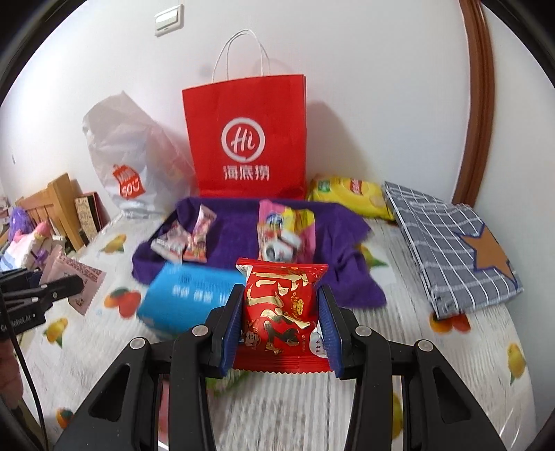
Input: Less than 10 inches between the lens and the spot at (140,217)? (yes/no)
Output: No.
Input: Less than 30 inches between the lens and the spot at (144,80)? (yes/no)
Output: Yes.
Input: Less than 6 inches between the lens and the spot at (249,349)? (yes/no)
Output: Yes.
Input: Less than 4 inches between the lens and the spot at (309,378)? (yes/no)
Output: No.
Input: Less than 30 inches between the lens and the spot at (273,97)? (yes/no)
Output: Yes.
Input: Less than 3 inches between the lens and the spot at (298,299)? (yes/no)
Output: No.
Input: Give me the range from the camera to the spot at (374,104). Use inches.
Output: ~15.1 inches.
